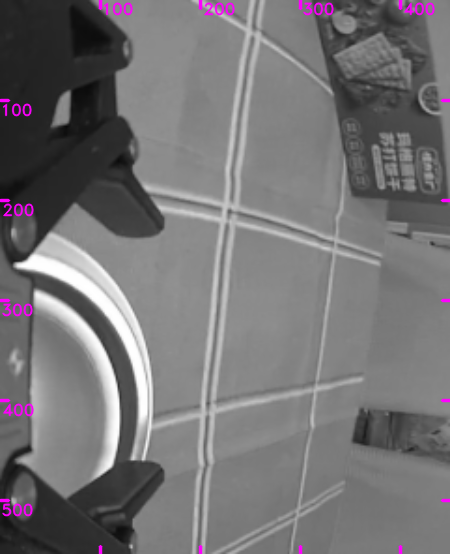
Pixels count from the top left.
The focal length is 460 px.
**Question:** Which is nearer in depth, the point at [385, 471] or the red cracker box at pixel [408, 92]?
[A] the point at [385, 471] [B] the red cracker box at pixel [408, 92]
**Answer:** B

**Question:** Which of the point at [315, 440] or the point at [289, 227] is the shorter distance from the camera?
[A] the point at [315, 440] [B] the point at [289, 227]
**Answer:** B

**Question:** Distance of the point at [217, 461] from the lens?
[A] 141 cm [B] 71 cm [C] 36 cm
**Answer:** C

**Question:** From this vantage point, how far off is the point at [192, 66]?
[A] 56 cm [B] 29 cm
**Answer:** B

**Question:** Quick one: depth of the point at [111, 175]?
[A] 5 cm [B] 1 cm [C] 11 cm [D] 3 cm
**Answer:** C

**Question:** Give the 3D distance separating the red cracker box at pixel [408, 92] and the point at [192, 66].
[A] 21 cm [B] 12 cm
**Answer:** A

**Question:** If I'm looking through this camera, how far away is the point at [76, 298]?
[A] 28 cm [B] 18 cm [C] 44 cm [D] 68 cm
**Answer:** B

